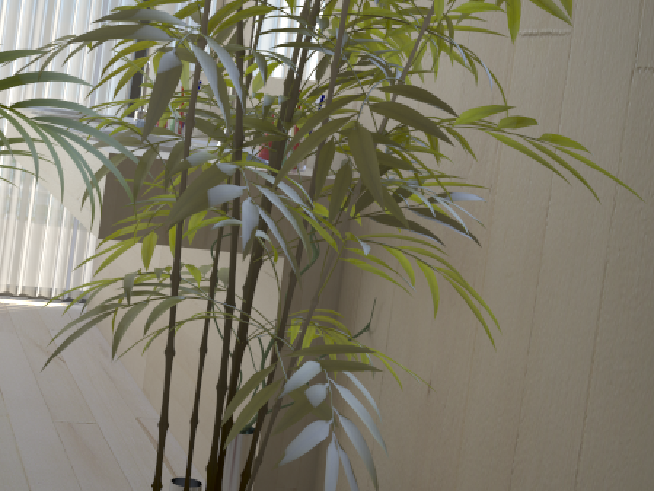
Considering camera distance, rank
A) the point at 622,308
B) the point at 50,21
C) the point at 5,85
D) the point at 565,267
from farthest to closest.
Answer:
the point at 50,21
the point at 565,267
the point at 622,308
the point at 5,85

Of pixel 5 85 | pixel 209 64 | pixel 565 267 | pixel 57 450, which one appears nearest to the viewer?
pixel 209 64

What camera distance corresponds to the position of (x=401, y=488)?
7.85 ft

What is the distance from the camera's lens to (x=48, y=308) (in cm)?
502

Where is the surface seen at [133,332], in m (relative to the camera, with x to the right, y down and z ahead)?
(-0.62, 0.28, 4.14)

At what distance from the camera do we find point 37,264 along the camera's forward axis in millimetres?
5022

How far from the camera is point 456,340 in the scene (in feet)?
7.30

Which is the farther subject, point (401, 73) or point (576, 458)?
point (576, 458)

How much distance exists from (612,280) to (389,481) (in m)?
0.81

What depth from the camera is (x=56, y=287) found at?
201 inches

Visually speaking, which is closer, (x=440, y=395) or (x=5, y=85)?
(x=5, y=85)

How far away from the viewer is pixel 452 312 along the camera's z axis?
7.39 feet

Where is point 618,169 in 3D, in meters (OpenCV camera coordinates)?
(0.40, -0.11, 1.79)

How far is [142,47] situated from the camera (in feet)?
5.69

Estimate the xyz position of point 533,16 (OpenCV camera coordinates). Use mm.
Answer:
(331, -366, 2056)

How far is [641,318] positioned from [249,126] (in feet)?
1.88

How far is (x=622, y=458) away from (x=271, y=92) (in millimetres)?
1888

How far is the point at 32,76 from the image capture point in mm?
1434

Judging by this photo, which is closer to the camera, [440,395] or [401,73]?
[401,73]

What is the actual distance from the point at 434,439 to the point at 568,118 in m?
0.65

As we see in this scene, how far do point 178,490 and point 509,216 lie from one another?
964 millimetres

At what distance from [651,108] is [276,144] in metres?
0.51

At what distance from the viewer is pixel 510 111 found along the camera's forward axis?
2.11m
